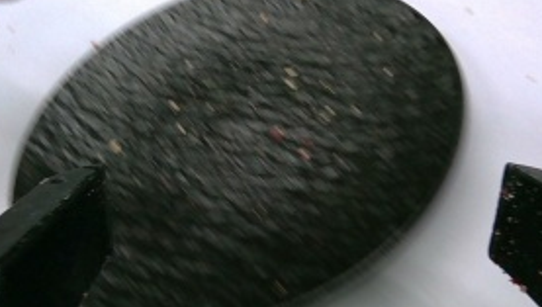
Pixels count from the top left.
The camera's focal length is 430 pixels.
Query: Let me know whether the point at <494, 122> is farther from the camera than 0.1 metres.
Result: Yep
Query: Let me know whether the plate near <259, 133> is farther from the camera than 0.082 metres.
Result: Yep
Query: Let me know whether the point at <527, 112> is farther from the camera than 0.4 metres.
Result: Nope
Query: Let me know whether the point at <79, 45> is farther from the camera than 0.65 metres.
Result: Nope
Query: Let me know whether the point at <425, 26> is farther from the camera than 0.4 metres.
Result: Nope
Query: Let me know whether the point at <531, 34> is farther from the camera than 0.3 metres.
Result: Nope
